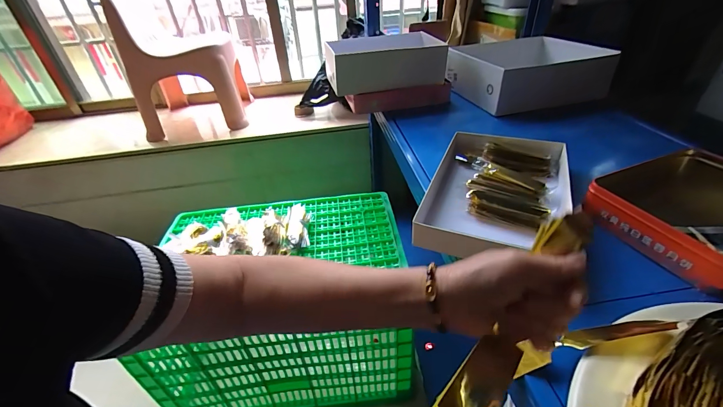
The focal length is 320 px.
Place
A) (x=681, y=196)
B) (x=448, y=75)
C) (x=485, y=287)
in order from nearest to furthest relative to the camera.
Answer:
(x=485, y=287), (x=681, y=196), (x=448, y=75)

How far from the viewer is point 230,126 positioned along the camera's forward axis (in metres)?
1.304

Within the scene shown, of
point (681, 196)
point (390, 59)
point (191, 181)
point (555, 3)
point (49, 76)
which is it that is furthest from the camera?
point (49, 76)

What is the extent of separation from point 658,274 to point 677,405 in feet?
0.835

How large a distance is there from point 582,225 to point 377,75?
2.078 ft

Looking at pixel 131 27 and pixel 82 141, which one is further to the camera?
pixel 82 141

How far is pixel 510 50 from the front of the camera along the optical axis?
105.9cm

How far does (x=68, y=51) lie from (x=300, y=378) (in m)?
1.905

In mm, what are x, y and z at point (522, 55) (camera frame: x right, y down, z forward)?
(525, -482, 1054)

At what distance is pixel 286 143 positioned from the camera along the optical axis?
1.299m

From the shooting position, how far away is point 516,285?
244 mm

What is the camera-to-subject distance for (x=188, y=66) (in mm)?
1162

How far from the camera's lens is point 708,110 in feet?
3.618

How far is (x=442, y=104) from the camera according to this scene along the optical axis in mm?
960

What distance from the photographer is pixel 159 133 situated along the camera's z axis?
1.275 metres

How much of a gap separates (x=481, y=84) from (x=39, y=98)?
2.014 metres

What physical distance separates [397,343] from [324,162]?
2.779 ft

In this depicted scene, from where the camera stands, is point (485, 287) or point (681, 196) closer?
point (485, 287)

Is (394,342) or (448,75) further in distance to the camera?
(448,75)

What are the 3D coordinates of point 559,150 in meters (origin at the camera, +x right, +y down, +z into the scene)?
(0.380, -0.102, 0.617)

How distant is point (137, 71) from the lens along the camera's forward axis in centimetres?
120.8

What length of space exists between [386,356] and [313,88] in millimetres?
1055

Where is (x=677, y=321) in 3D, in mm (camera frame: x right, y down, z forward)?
(328, 122, 334)
